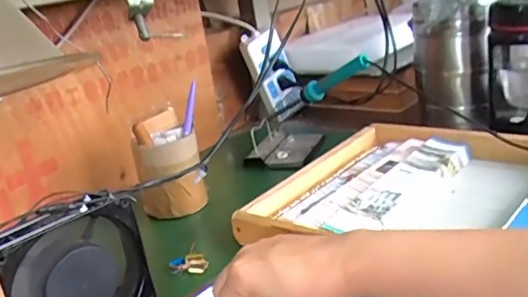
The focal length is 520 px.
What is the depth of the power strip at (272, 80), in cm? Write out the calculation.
Edge pixels: (245, 34), (282, 121)
Physical span: about 17.6 cm
Apparent span = sqrt((282 - 245)^2 + (121 - 34)^2) = 95 px
Distance = focal length * physical span / apparent span = 520 * 17.6 / 95 = 96.3 cm
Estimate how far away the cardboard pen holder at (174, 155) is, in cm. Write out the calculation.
Edge pixels: (159, 111), (181, 217)
Physical span: about 14.1 cm
Apparent span = sqrt((181 - 159)^2 + (217 - 111)^2) = 108 px
Distance = focal length * physical span / apparent span = 520 * 14.1 / 108 = 67.9 cm
